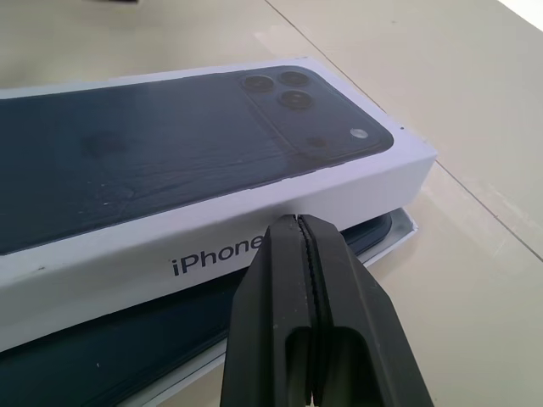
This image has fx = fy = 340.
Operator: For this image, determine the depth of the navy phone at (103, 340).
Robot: Estimated at 3.8in.
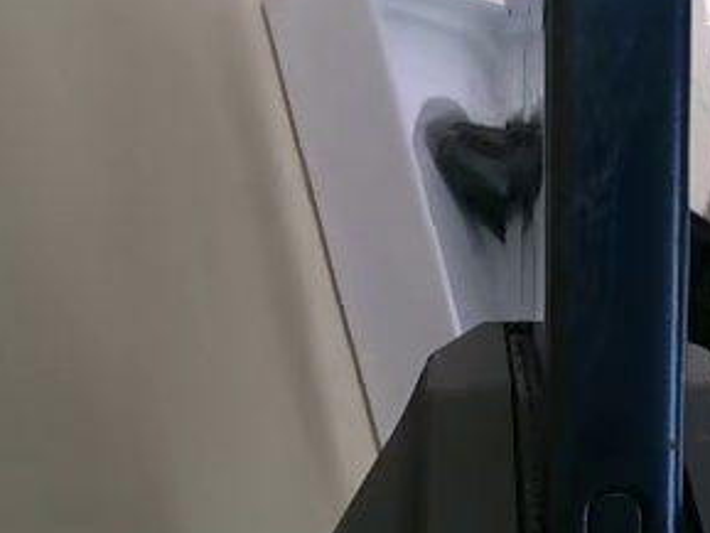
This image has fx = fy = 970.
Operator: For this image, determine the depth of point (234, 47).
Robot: Estimated at 6.8in.
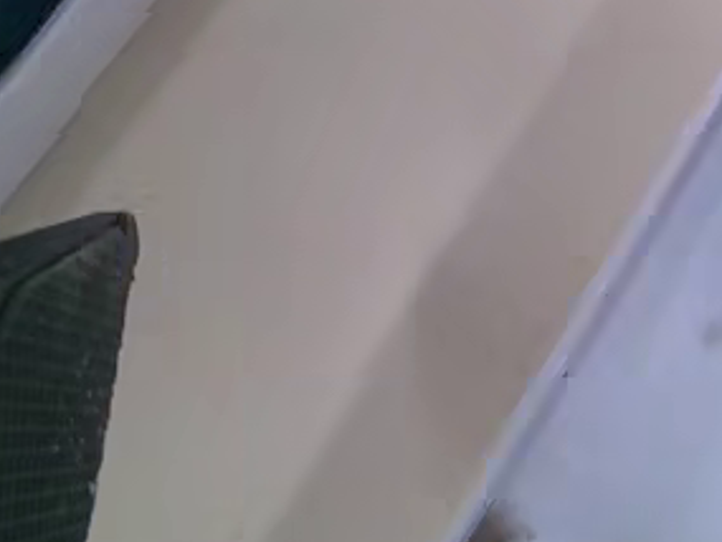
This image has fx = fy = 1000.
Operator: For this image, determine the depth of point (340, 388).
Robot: Estimated at 6.2in.
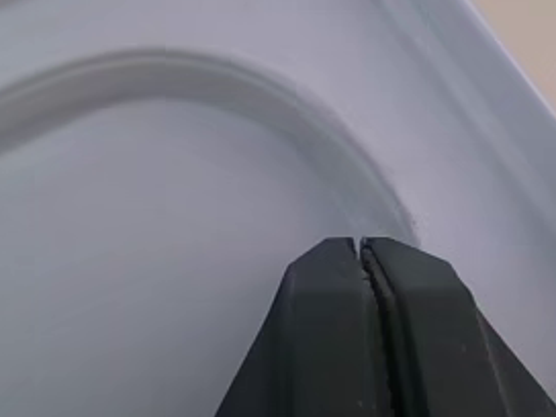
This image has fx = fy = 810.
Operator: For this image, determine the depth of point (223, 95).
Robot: Estimated at 4.4in.
